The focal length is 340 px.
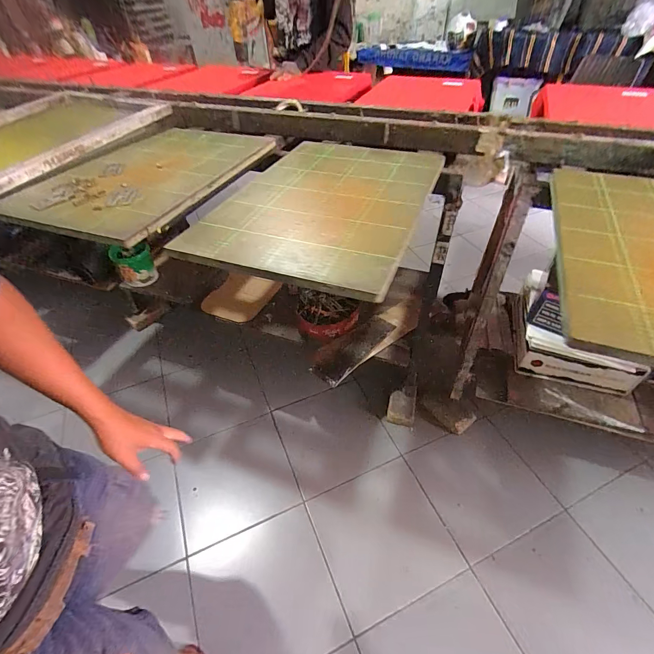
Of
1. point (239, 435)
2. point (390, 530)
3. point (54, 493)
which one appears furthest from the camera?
point (239, 435)

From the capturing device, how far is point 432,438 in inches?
50.92

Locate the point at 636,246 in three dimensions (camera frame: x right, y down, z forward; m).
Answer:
(0.539, -0.137, 0.580)

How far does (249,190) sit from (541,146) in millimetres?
726

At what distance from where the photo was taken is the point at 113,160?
911 millimetres

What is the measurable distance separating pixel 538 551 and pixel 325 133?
1.452 m

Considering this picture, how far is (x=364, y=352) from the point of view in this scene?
125.8 cm

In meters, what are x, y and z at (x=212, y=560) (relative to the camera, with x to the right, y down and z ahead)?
(-0.363, 0.747, 1.047)

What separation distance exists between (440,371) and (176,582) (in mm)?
1168

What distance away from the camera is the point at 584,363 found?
104.8cm

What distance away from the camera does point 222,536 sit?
109.2cm

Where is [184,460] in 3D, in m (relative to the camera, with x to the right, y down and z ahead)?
(-0.546, 0.520, 1.292)

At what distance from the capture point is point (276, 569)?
1025mm

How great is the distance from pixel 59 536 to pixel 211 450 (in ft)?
3.074

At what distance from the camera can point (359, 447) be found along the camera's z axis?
129.3 cm

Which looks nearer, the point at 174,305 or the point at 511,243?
the point at 511,243

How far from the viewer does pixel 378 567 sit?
0.999m

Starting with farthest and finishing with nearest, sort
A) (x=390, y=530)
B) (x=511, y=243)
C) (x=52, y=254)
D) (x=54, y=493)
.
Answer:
(x=52, y=254), (x=390, y=530), (x=511, y=243), (x=54, y=493)

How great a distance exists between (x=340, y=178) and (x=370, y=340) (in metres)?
0.668

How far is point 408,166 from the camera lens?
2.785ft

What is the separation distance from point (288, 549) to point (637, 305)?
1.117 metres

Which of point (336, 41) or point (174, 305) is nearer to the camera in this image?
point (336, 41)

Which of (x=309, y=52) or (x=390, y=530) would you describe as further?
(x=309, y=52)
